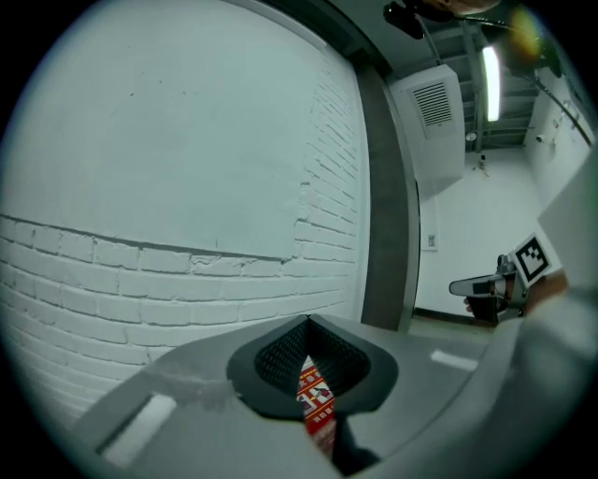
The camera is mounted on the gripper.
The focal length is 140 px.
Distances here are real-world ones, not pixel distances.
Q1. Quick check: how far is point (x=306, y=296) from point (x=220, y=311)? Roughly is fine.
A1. 279 mm

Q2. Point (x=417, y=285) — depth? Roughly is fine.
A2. 2046 mm

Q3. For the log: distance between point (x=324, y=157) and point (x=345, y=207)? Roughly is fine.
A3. 234 mm

